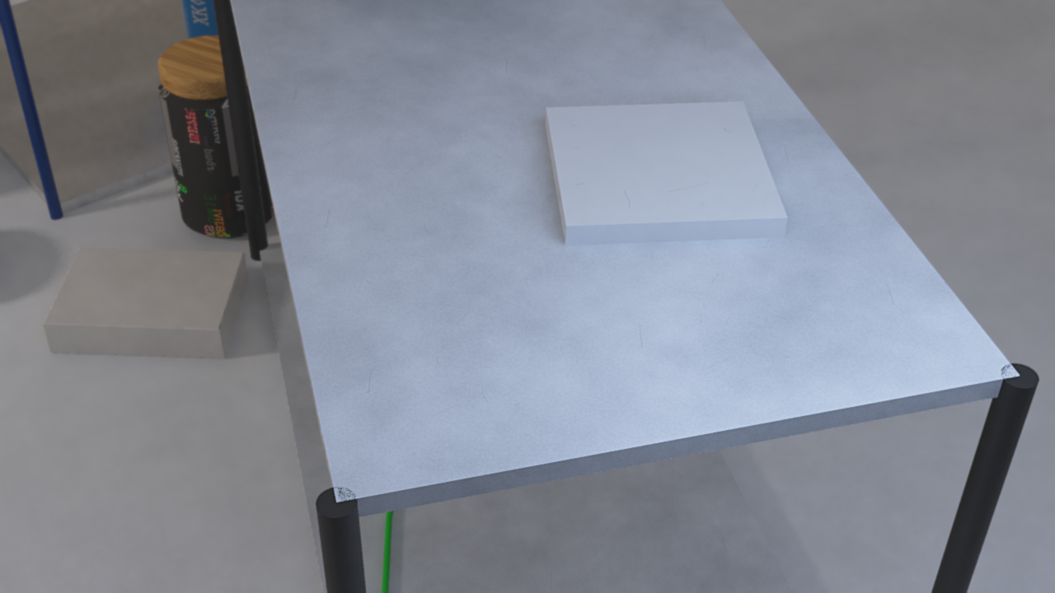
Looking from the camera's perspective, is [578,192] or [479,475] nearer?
[479,475]

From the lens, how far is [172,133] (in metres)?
0.92

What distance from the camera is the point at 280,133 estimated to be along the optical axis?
1.938 ft

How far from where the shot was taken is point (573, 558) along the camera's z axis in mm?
737

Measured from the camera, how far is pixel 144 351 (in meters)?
0.87

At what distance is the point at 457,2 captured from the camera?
686mm

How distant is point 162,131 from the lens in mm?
1058

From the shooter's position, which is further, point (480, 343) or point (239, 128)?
point (239, 128)

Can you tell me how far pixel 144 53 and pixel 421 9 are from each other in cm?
54.6

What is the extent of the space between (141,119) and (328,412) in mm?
680

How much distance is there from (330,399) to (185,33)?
2.610 ft

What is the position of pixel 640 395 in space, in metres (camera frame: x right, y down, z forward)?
(0.039, 0.034, 0.466)

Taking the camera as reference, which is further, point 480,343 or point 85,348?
point 85,348

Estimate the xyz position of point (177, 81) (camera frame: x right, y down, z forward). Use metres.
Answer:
(-0.227, -0.140, 0.887)

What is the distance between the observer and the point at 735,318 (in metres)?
0.50

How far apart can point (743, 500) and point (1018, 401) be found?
309 mm

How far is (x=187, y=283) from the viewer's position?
0.89 m
